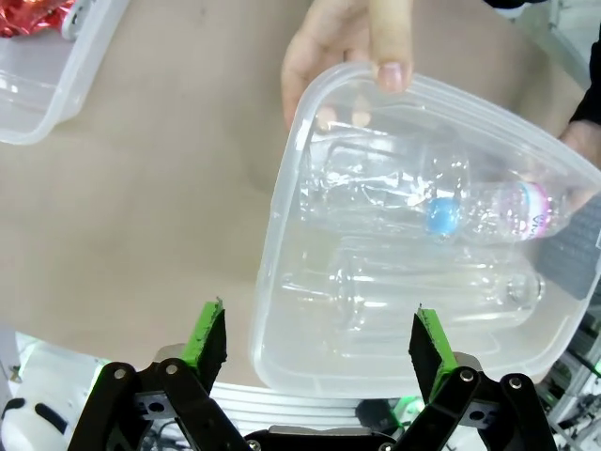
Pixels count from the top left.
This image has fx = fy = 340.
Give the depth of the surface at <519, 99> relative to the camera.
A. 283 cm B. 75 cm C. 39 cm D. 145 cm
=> C
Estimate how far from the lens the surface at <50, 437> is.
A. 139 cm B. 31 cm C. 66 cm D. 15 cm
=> B
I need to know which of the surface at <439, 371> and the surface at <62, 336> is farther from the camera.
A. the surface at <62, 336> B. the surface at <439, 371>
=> A
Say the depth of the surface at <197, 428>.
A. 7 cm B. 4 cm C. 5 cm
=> A
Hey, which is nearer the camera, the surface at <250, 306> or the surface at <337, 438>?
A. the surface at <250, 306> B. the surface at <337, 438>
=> B
